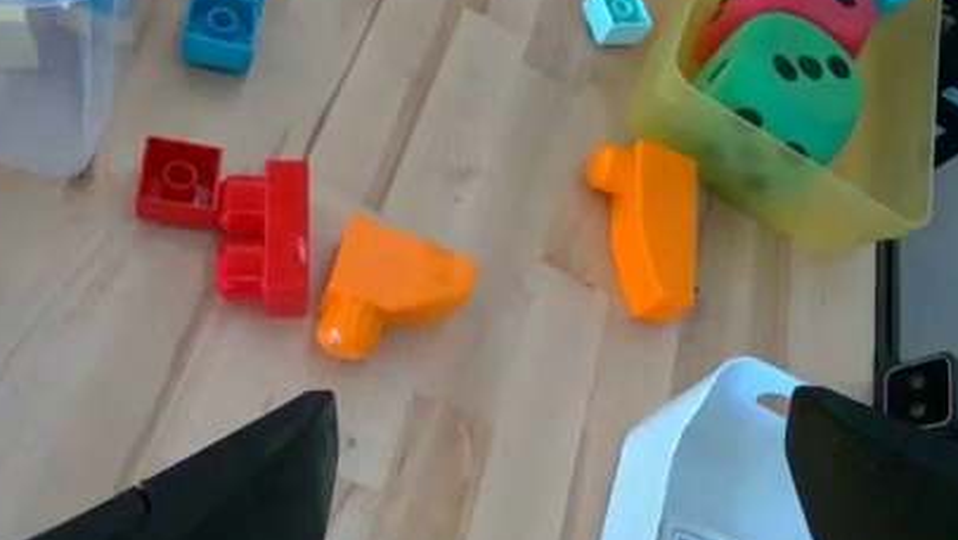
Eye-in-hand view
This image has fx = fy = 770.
1. If the orange block at 400,280 is pushed straight away from the green die at 779,74, which way does the orange block at 400,280 slide in the image, left or right?
[a] right
[b] left
b
2. The yellow tray at 848,204 lands on which side, left or right, if the image is flipped top-to-bottom?
[a] right
[b] left
a
3. Assuming grippers parked at each side edge of the image and the closer one picks things up, will the left gripper pick up the yellow tray at 848,204?
[a] yes
[b] no
b
4. Explaining to a person looking back at the camera: is the orange block at 400,280 on their left or right relative to the green die at 779,74?
[a] left
[b] right
b
